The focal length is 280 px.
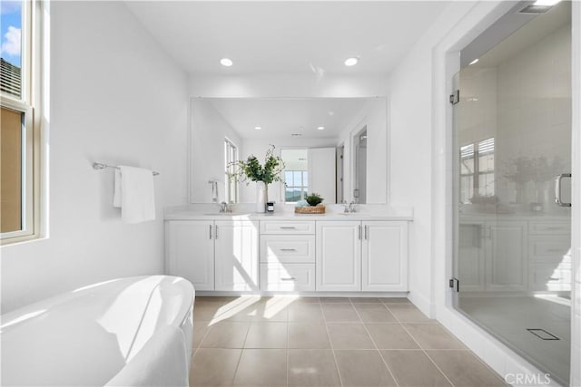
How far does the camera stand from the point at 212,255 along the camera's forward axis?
2770 mm

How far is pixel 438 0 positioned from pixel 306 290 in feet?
8.62

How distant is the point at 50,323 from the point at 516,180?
2.40 m

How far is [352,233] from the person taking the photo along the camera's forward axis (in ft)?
9.01

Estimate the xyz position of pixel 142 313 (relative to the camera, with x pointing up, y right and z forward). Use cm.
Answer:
(-58, -72, 136)

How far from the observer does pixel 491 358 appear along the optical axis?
5.40ft

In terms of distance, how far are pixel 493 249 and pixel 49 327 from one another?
241cm

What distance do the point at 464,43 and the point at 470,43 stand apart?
0.14 feet

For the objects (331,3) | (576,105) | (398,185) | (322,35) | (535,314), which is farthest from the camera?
(398,185)

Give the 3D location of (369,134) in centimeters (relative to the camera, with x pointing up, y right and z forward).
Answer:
(68, 90, 321)

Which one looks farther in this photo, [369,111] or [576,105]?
[369,111]

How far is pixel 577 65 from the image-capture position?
1193 millimetres

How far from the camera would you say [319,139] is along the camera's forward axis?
3.23 metres

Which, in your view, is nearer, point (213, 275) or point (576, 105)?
point (576, 105)

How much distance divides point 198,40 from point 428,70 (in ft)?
6.59

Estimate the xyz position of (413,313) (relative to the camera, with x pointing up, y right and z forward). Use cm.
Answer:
(-104, 107, 243)

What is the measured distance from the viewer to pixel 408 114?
106 inches

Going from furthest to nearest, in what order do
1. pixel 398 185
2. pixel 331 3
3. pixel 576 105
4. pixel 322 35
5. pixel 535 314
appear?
pixel 398 185 > pixel 322 35 > pixel 331 3 > pixel 535 314 > pixel 576 105

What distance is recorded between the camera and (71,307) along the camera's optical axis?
1.22m

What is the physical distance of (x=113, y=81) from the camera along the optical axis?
193cm

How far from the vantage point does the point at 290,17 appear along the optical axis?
219cm

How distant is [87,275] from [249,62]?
2.34 metres

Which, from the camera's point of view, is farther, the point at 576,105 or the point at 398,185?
the point at 398,185
